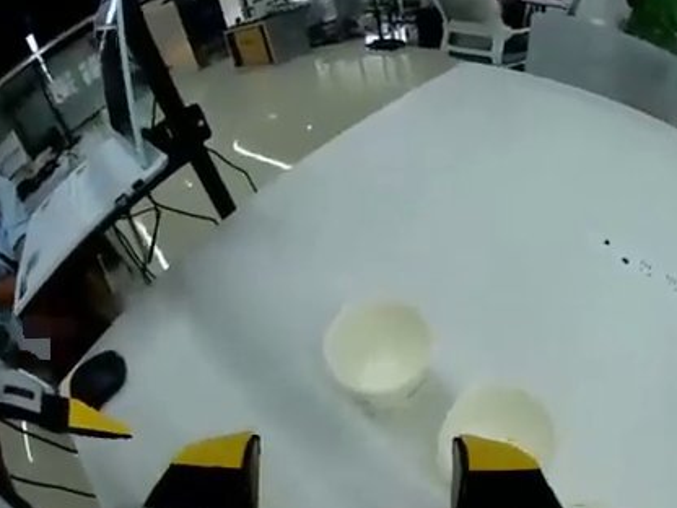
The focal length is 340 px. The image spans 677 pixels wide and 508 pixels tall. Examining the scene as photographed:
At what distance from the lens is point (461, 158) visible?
1.581 feet

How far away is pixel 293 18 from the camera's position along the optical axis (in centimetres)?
355.2

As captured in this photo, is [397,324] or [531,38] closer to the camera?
[397,324]

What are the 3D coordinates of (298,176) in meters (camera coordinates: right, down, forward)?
(-0.064, -0.124, 0.536)

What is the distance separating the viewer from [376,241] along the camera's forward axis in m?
0.397

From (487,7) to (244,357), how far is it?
1.896 meters

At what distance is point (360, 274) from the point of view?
0.367 m

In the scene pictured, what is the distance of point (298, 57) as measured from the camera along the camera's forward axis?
153.48 inches

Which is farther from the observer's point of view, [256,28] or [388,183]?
[256,28]

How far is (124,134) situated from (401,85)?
8.693 ft

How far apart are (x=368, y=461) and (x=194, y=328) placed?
0.804 feet

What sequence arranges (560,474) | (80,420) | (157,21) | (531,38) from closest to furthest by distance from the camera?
(80,420) < (560,474) < (531,38) < (157,21)

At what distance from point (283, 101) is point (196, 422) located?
2982 millimetres

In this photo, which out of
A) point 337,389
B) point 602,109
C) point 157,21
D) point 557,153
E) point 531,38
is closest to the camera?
point 337,389

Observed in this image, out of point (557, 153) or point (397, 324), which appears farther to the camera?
point (557, 153)

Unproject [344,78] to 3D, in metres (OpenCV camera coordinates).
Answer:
(0.039, -1.663, 2.944)

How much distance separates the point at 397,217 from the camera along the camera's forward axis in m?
0.418

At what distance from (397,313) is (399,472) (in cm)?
12.7

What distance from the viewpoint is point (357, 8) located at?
3811 mm

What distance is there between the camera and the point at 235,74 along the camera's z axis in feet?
13.714

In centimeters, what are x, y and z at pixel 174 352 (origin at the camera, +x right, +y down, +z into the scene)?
(-18.8, 10.9, 34.7)

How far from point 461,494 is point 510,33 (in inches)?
78.61

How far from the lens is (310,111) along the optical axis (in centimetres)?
251.0
